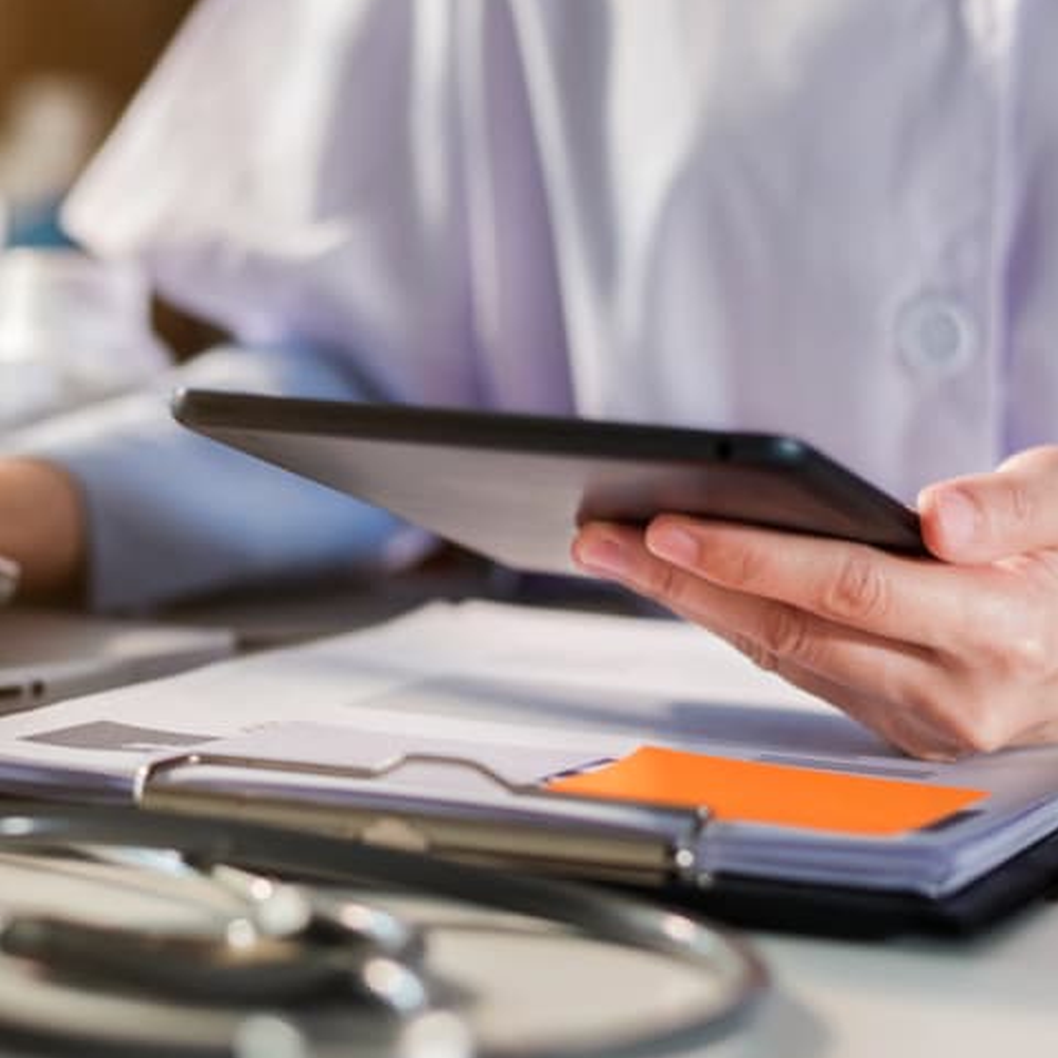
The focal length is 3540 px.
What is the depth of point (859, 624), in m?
0.83
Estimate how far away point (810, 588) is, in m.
0.82
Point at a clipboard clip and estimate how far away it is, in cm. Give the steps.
Position in the image: (449, 835)
Endpoints: (138, 777), (693, 852)
Apparent size = √((693 - 138)² + (852 - 777)²) = 560 px
Real size ≈ 11.8 cm
Distance = focal length · real size / apparent size = 3540 · 11.8 / 560 = 74.6 cm
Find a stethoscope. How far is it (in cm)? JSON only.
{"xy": [194, 983], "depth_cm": 63.9}
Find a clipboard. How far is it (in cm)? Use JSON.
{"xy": [593, 770], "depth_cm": 80.2}
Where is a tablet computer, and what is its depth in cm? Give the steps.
Position in the image: (546, 475)
Endpoints: (174, 409), (919, 522)
Apparent size = √((919 - 174)² + (522 - 409)²) = 754 px
Real size ≈ 16.9 cm
Distance = focal length · real size / apparent size = 3540 · 16.9 / 754 = 79.3 cm
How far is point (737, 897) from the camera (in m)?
0.73
